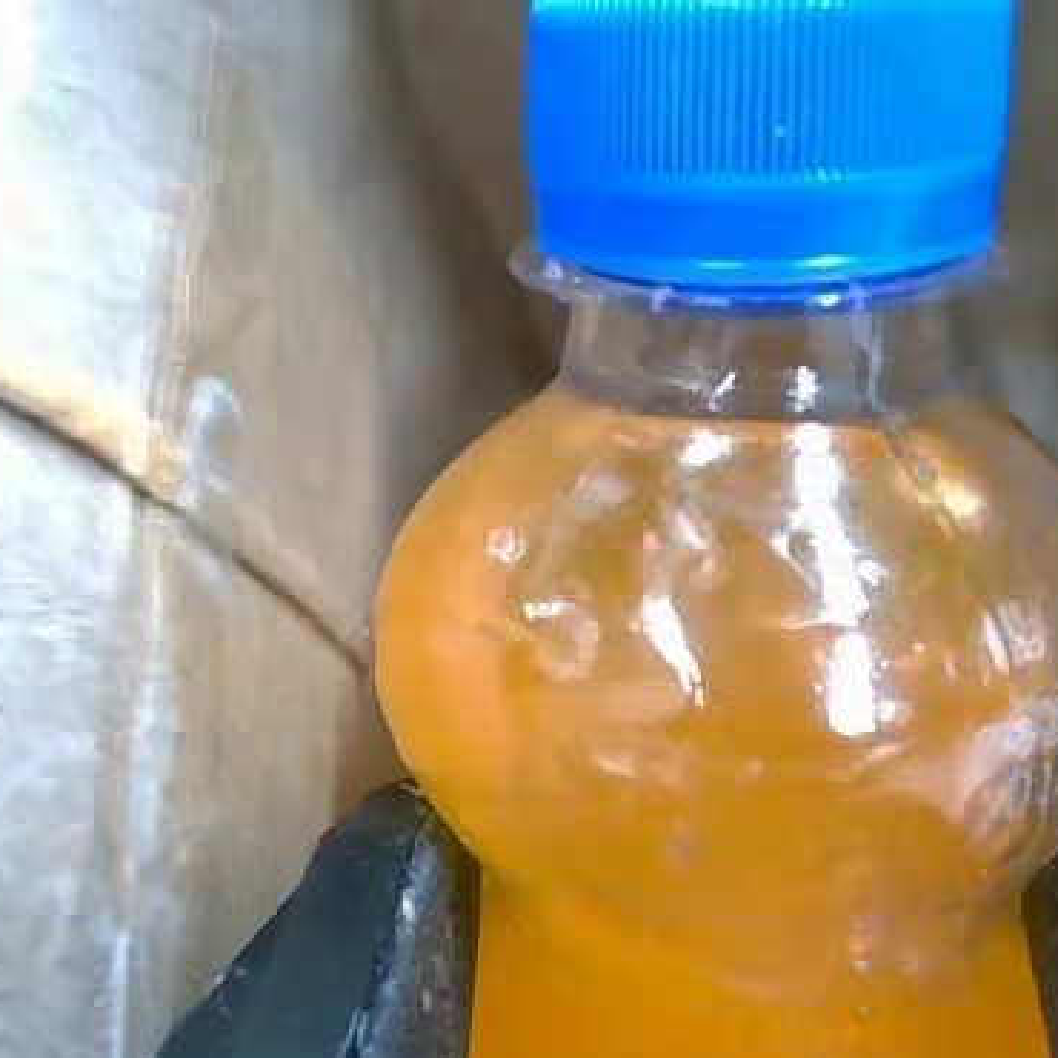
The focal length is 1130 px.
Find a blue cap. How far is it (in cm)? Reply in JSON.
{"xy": [722, 144], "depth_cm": 6.5}
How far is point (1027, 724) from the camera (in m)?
0.075
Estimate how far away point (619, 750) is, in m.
0.074
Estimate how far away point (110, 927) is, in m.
0.083
